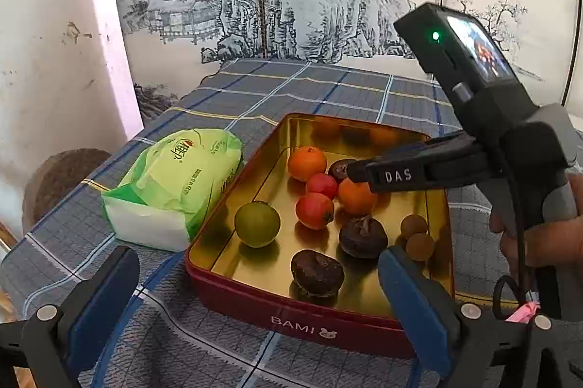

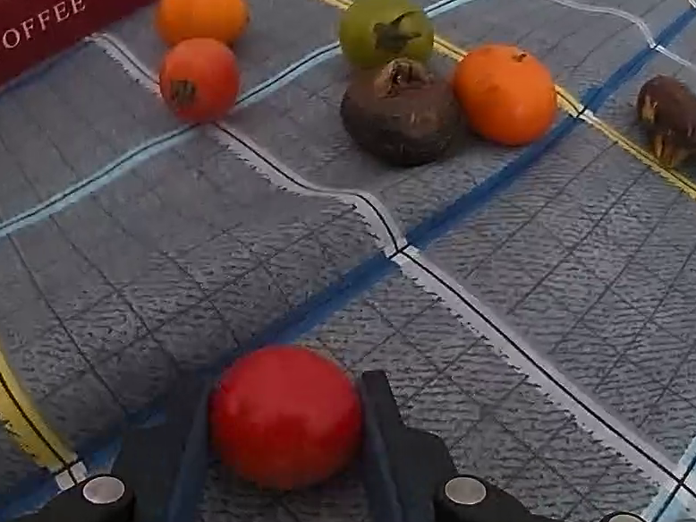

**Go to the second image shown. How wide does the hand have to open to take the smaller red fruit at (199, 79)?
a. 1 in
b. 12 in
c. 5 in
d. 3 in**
a

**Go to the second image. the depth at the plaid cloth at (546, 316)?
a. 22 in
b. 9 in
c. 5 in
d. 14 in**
c

